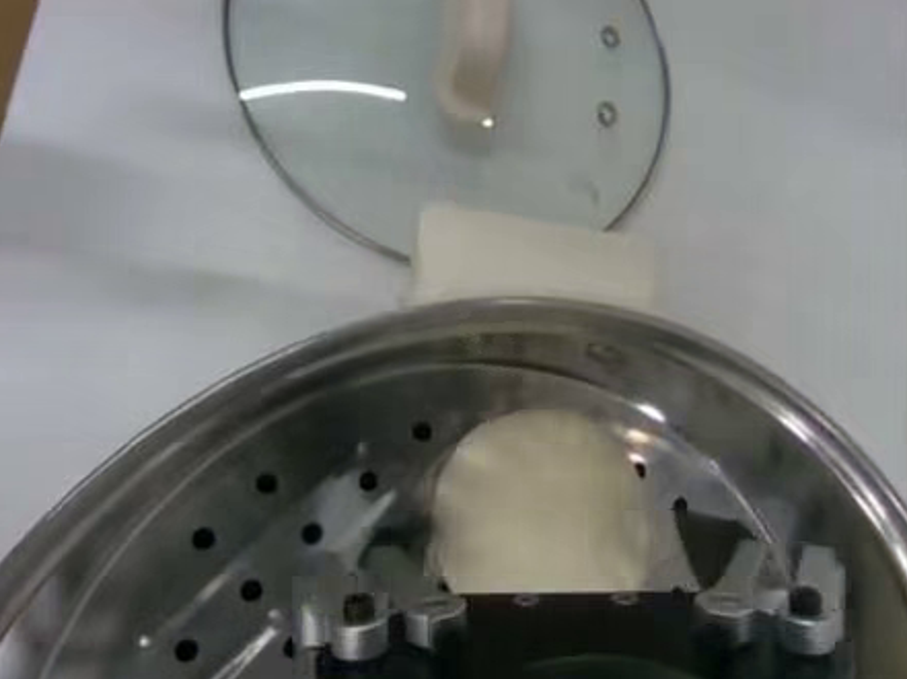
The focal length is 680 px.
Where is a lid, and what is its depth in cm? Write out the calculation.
Pixel: (346, 50)
Endpoints: (249, 121), (665, 121)
Span in pixels = 665 - 249 = 416 px
Real span ~ 26.7 cm
Distance from the camera = focal length * real span / span in pixels = 680 * 26.7 / 416 = 43.6 cm
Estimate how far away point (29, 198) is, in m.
0.349
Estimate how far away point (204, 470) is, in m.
0.211
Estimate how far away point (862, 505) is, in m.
0.218
